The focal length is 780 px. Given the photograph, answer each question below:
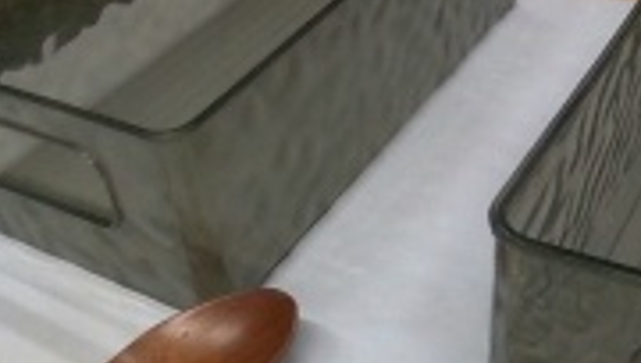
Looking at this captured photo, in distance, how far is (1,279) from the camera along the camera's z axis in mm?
282

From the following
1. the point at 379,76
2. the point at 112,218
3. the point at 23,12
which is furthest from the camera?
the point at 23,12

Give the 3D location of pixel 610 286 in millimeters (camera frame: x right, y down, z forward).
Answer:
(55, 20, 149)

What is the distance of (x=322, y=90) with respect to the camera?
263 mm

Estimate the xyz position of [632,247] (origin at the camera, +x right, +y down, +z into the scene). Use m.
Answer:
(0.101, 0.022, 0.257)

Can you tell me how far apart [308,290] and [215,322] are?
0.04 meters

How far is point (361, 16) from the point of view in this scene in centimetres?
27.3

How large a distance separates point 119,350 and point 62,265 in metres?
0.06

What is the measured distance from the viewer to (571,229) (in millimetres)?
231

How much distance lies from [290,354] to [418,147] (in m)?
0.12

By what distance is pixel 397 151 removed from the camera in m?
0.32

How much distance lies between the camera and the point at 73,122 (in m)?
0.23

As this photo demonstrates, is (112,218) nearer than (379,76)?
Yes

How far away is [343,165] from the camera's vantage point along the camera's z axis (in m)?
0.29

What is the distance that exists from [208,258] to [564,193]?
4.14 inches

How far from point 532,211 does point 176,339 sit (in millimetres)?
114

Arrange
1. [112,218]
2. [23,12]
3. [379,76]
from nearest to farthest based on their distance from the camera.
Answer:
[112,218] < [379,76] < [23,12]

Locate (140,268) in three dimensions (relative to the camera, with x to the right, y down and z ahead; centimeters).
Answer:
(-6.0, 2.9, 25.6)

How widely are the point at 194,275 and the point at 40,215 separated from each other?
71mm

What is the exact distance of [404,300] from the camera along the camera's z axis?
0.25 meters

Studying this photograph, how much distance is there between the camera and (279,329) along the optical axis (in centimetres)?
22.5

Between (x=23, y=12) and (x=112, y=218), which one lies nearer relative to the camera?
(x=112, y=218)
